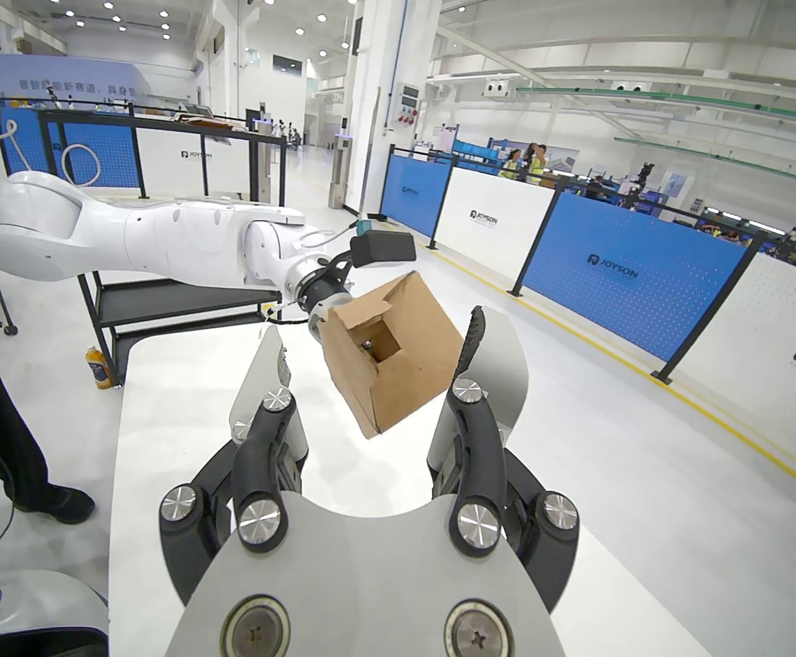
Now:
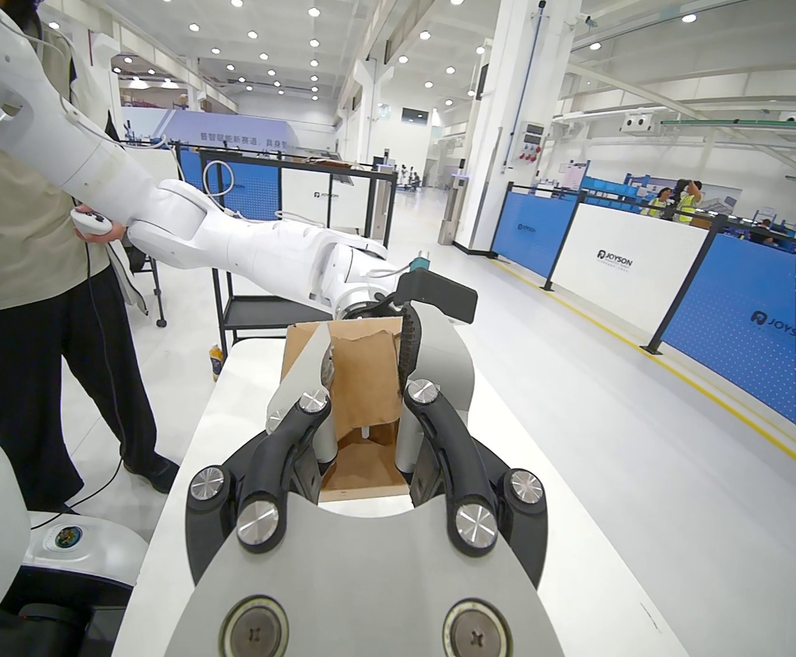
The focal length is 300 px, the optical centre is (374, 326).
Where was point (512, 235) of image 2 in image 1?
[397, 198]
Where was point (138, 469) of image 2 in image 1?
[35, 506]
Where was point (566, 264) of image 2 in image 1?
[445, 224]
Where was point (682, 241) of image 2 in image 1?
[535, 200]
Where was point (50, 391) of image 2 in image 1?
out of view
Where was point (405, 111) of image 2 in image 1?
[276, 58]
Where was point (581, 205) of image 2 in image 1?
[454, 169]
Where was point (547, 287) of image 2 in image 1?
[432, 246]
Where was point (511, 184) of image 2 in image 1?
[393, 146]
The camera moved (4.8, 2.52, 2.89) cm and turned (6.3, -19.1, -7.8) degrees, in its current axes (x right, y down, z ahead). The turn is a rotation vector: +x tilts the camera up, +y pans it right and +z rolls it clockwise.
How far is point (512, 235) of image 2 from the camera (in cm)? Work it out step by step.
Same point in image 1: (397, 198)
Lens distortion: small
Without the rotation = (397, 198) rotated by (-6.3, 19.1, 7.8) degrees = (518, 237)
Parallax in x = 518 - 512 = 6 px, too small to triangulate
Depth ≈ 400.7 cm
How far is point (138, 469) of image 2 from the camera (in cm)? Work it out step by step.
Same point in image 1: (35, 506)
Lens distortion: too large to triangulate
Depth ≈ 98.5 cm
